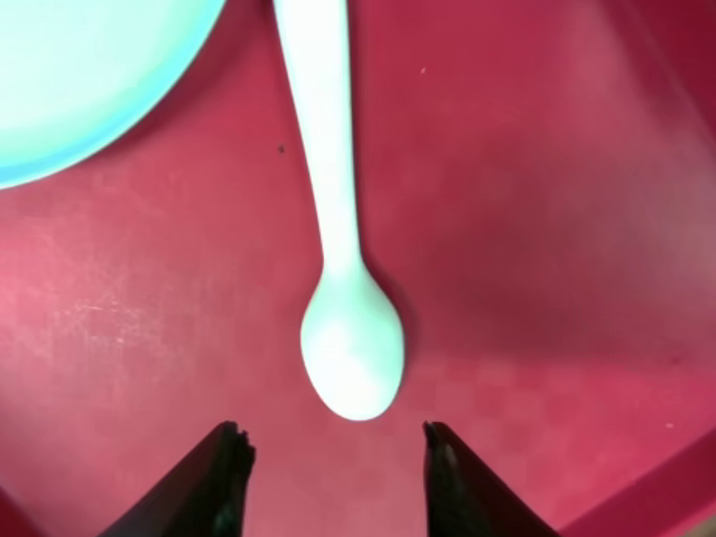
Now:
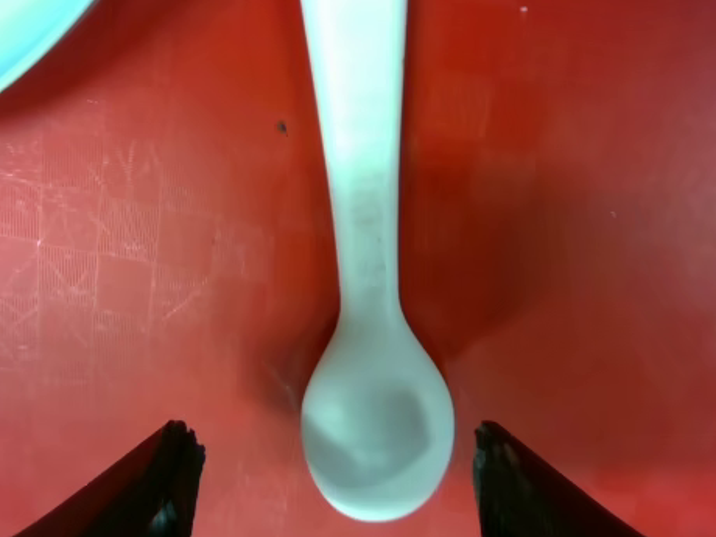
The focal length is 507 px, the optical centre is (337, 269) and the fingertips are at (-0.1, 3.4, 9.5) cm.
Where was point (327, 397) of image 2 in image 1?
[320, 331]
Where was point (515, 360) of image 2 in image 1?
[444, 285]
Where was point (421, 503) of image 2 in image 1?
[388, 406]
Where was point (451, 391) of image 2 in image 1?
[401, 313]
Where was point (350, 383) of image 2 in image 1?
[335, 320]
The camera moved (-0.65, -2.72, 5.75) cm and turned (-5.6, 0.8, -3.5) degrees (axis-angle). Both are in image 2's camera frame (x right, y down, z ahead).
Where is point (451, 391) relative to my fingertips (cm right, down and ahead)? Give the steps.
In image 1: (401, 313)
Lens distortion: small
Without the rotation = (401, 313) rotated by (5.6, -0.8, 3.5) degrees = (392, 267)
Shift in y = 267 - 391 = -124 px
Pixels from centre = 267 - 269 = -2 px
Depth = (focal length · move down - pixels from centre · move ahead) / shift = (507 · (-2.72) - (-2) · 5.75) / (-124) = (-1379.04 - (-11.5)) / (-124) = -1367.54 / (-124) = 11.0 cm
Right of the camera = (x - centre x) · depth / focal length = (451 - 337) · 11.0 / 507 = 2.5 cm
Down from the camera = (y - centre y) · depth / focal length = (391 - 269) · 11.0 / 507 = 2.6 cm
Offset = (right, down, depth) - fingertips = (2.5, 2.6, 11.0) - (-0.1, 3.4, 9.5) = (2.6, -0.8, 1.5) cm
Between the fingers? no
